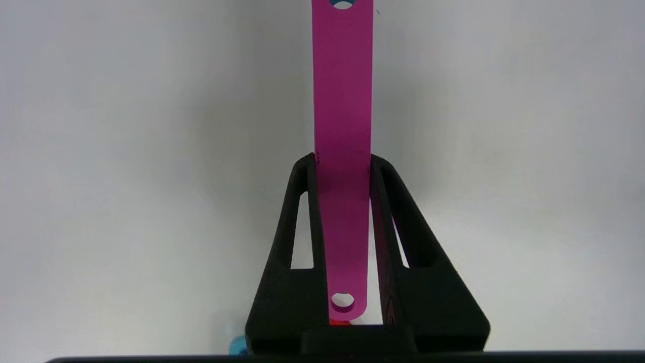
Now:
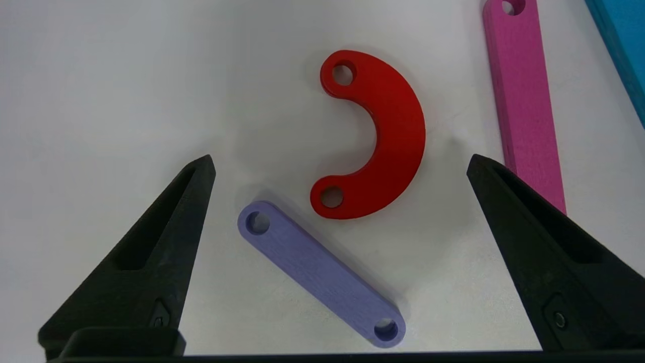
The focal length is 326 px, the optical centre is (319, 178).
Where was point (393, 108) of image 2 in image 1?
out of view
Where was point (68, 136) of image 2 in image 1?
out of view
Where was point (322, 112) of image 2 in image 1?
out of view
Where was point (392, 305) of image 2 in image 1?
out of view
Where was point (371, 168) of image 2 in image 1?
out of view
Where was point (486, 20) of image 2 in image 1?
out of view
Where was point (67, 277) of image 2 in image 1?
[475, 95]
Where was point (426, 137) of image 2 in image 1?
out of view
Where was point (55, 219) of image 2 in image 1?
[494, 31]
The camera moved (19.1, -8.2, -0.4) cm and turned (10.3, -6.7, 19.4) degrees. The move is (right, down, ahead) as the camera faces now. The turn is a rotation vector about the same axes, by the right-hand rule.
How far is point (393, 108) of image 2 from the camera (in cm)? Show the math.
In image 1: out of view, so can't triangulate
Depth by eye: about 13.3 cm
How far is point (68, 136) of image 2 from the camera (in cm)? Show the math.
In image 1: out of view, so can't triangulate
Depth by eye: about 14.4 cm
